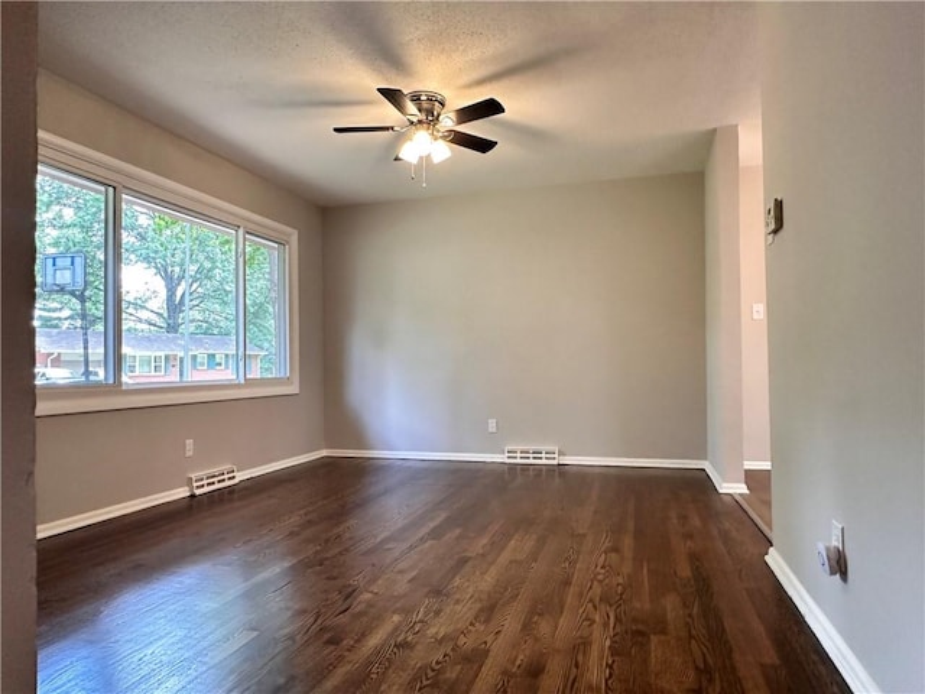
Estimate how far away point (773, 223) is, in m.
2.305
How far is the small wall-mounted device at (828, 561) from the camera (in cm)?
167.0
